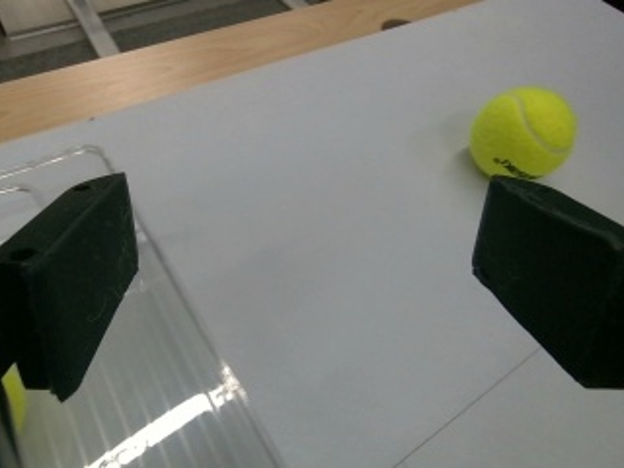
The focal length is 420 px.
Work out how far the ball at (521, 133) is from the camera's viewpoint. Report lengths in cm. 28.5 cm
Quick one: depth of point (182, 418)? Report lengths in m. 0.196 m
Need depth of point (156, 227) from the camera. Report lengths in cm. 25.4 cm
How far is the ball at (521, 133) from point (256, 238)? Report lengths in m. 0.185 m
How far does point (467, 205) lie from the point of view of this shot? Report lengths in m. 0.308 m
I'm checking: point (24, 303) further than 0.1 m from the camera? no
